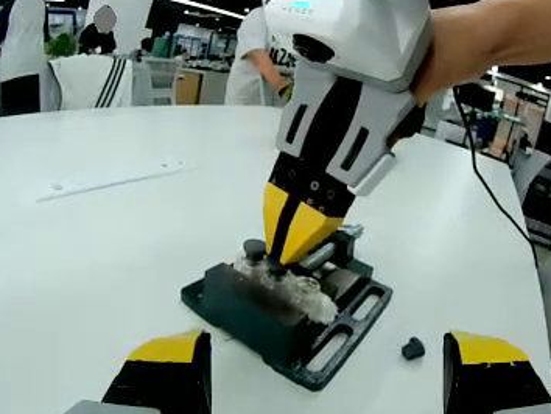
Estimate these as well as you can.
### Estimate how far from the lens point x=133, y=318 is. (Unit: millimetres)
~234 mm

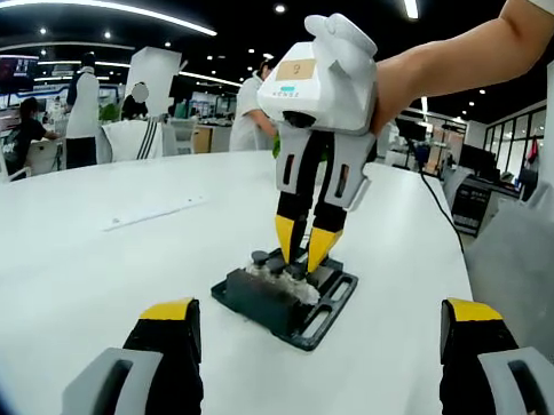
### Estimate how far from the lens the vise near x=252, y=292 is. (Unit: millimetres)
~230 mm

